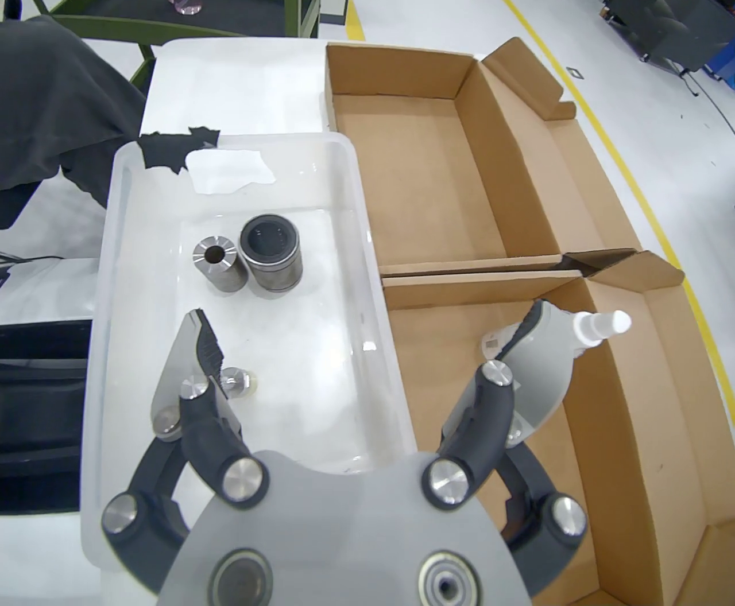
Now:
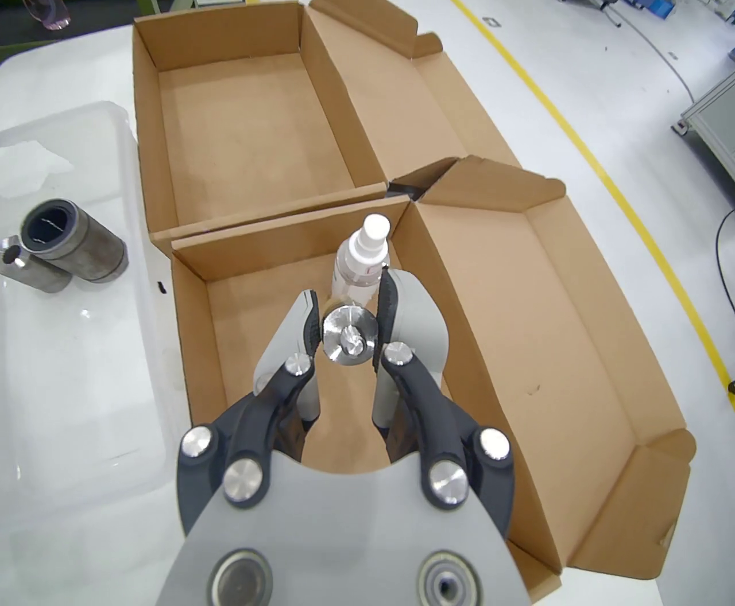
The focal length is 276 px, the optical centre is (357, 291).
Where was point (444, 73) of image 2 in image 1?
[575, 140]
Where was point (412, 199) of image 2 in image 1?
[582, 276]
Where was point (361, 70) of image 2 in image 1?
[526, 135]
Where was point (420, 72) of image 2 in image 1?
[552, 135]
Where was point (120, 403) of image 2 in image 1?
[285, 413]
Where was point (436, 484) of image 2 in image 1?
on the gripper
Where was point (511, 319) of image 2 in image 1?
[647, 401]
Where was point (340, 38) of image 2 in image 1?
[507, 100]
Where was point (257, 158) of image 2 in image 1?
[417, 197]
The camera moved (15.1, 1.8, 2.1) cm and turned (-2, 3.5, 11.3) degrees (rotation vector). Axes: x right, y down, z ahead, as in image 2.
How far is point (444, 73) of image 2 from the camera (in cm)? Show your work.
In image 1: (575, 140)
Lens distortion: too large to triangulate
Estimated depth ≈ 44.9 cm
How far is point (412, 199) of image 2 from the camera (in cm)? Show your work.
In image 1: (582, 276)
Lens distortion: too large to triangulate
Estimated depth ≈ 26.0 cm
